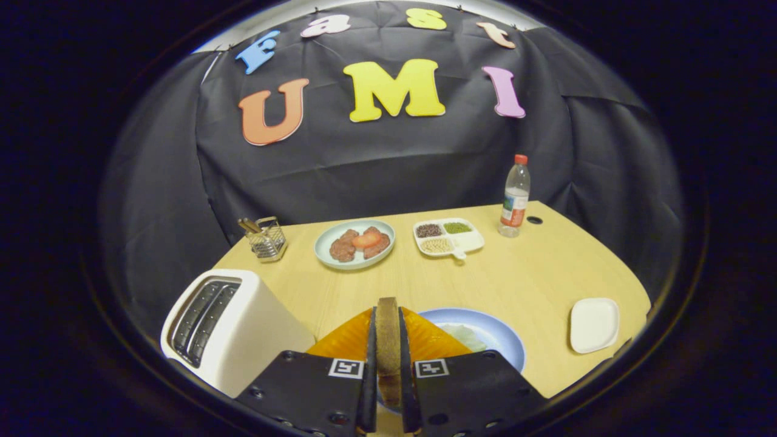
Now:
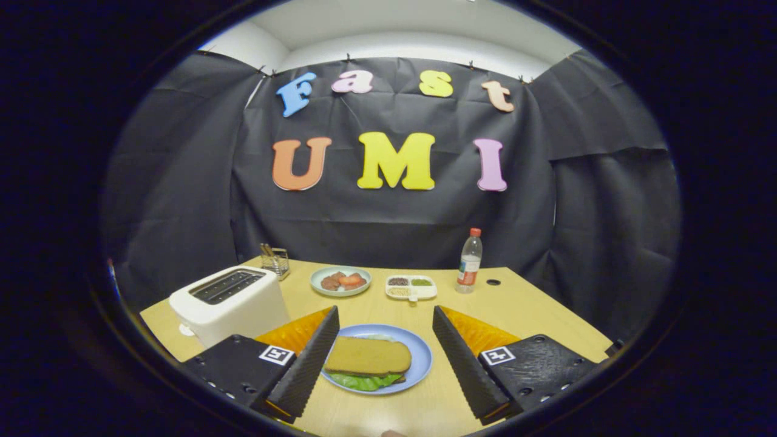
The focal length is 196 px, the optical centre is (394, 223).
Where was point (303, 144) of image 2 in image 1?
[274, 92]
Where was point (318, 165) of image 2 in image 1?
[296, 109]
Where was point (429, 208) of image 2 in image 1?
[443, 136]
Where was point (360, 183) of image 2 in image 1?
[354, 117]
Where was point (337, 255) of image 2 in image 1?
[341, 207]
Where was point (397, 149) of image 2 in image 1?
[393, 76]
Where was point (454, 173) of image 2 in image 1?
[466, 99]
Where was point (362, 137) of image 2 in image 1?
[347, 69]
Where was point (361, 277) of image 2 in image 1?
[380, 231]
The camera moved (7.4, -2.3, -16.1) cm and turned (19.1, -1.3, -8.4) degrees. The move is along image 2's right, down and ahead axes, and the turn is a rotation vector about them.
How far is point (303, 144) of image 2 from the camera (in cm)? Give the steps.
In image 1: (274, 92)
Lens distortion: too large to triangulate
Depth ≈ 83.4 cm
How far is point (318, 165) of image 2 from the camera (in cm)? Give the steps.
In image 1: (296, 109)
Lens distortion: too large to triangulate
Depth ≈ 84.8 cm
